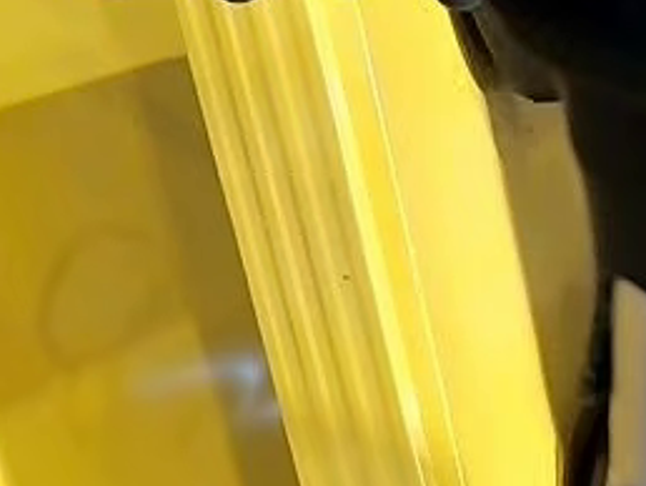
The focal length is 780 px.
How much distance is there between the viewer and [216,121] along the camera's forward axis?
21.8 cm

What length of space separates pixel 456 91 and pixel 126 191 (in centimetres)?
40.3

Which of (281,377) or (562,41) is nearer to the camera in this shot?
(562,41)

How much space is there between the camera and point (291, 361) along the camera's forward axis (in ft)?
0.770

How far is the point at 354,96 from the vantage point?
0.682ft

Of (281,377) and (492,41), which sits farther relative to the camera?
(492,41)

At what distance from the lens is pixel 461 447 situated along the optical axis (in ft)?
0.802

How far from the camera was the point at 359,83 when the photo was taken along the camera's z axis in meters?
0.208

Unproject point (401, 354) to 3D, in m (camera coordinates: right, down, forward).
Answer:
(0.021, 0.031, 0.223)

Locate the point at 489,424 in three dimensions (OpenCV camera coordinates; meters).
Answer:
(0.054, 0.059, 0.269)

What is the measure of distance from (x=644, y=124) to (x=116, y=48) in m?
0.599

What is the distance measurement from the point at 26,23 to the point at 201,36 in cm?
38.0

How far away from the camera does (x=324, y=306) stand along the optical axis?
0.222 meters

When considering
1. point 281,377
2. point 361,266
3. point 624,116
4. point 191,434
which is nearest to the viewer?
point 624,116

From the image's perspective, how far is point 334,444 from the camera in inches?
9.30

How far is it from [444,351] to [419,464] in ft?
0.112

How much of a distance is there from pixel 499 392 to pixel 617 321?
0.701ft

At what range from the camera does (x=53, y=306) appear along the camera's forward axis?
0.556 meters

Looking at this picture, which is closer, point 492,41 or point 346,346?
point 346,346

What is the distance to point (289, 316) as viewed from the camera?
0.230 m

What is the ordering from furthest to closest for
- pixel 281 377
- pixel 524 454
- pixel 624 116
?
1. pixel 524 454
2. pixel 281 377
3. pixel 624 116

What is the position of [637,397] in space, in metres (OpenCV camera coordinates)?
(0.028, 0.013, 0.073)

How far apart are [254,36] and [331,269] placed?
0.219 ft
